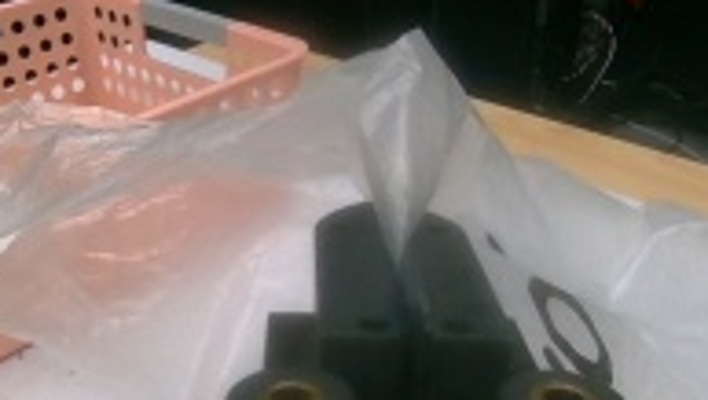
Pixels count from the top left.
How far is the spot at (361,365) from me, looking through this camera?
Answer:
3.1 in
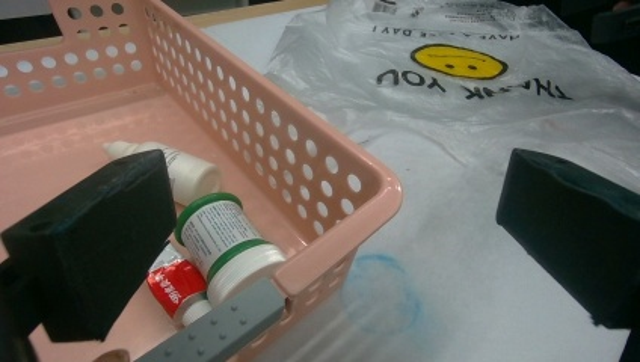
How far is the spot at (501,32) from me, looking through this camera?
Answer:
19.9 in
